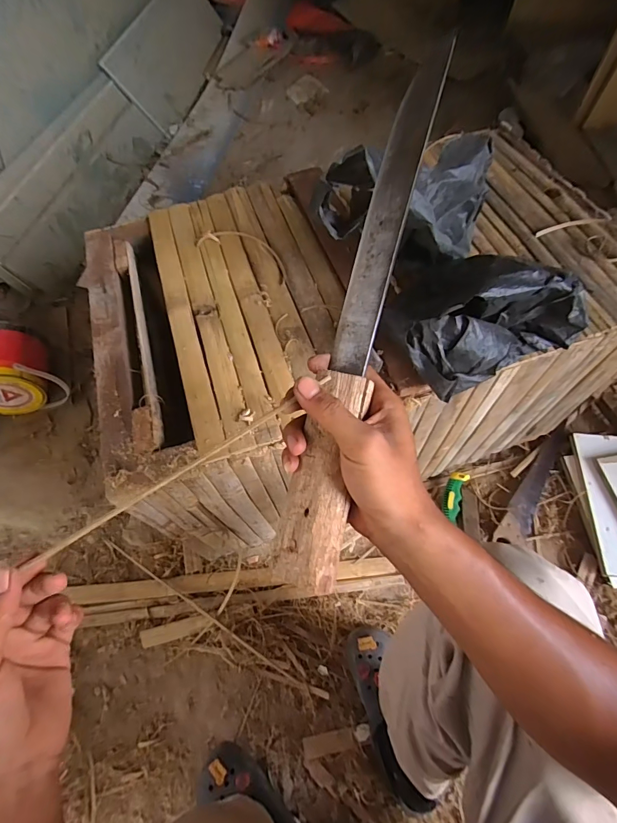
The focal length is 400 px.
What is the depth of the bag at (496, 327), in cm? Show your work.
Edges: (401, 352), (573, 275)
Actual size ≈ 20.9 cm
Size in pixels = √((573 − 401)² + (352 − 275)²) = 188 px
Distance from the camera = focal length × actual size / size in pixels = 400 × 20.9 / 188 = 44.5 cm
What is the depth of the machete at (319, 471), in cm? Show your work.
Edges: (426, 58), (305, 593)
Actual size ≈ 38.9 cm
Size in pixels = √((426 − 305)² + (593 − 58)²) = 549 px
Distance from the camera = focal length × actual size / size in pixels = 400 × 38.9 / 549 = 28.3 cm
